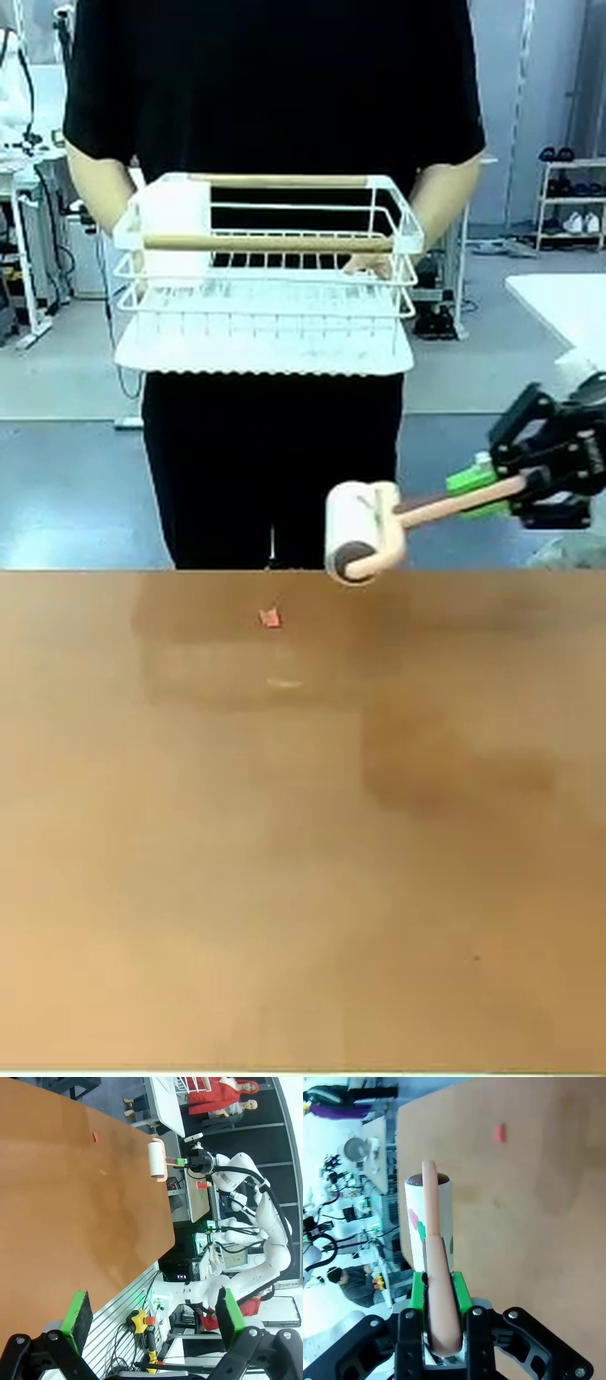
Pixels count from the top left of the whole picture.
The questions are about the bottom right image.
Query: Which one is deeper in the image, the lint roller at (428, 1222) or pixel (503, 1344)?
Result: lint roller at (428, 1222)
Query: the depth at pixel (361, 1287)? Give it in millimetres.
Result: 2842
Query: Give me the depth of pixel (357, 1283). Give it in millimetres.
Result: 2830
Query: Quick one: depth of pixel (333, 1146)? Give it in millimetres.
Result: 4323
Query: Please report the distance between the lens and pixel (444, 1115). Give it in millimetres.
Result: 481
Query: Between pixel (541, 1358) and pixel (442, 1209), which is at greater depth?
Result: pixel (442, 1209)
